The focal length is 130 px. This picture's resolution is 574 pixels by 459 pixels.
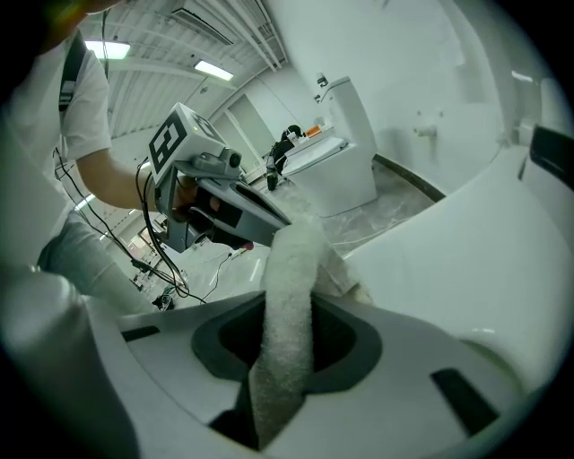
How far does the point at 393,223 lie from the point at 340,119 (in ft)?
2.02

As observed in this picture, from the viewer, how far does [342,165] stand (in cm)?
67.2

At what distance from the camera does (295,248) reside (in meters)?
0.10

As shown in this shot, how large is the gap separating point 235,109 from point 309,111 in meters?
2.22

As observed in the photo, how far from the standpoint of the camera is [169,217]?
0.12 metres

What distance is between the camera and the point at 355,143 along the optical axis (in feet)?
1.94

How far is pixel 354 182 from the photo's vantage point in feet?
2.40

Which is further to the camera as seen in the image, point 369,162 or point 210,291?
point 210,291

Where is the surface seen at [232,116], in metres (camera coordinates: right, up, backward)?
(-1.675, 3.381, -3.279)

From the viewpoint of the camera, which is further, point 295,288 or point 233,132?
point 233,132

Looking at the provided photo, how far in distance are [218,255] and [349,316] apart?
66.48 inches

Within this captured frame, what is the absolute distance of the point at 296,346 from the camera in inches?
2.57

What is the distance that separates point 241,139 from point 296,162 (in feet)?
13.07

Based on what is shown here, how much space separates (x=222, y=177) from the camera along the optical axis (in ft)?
0.47

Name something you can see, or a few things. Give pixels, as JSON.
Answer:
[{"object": "fuzzy band", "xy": [292, 287]}]

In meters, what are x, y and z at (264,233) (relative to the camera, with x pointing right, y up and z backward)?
(-0.022, -0.007, -0.126)

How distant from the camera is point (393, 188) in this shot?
77.3 centimetres

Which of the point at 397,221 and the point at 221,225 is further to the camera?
the point at 397,221
